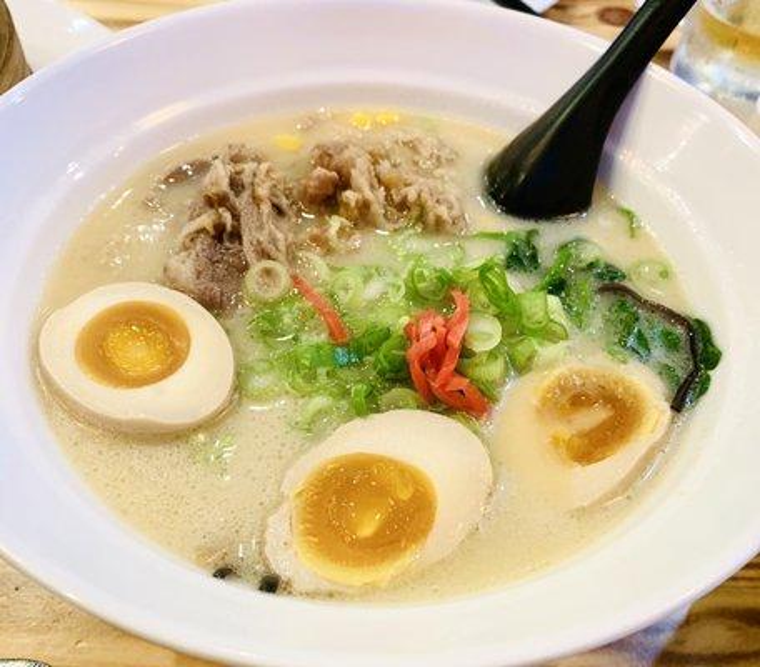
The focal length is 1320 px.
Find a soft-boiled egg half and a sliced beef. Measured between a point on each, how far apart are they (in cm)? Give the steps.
Soft-boiled egg half: at (377, 501), depth ≈ 28.4 cm
Sliced beef: at (232, 227), depth ≈ 34.7 cm
Offset in the image plane ≈ 7.4 cm
Depth offset = 34.7 - 28.4 = 6.3 cm
Straight-line distance = √(offset in the image plane² + depth offset²) = √(7.4² + 6.3²) = 9.7 cm
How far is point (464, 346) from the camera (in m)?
0.314
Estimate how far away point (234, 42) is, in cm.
37.5
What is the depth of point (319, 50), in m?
0.383
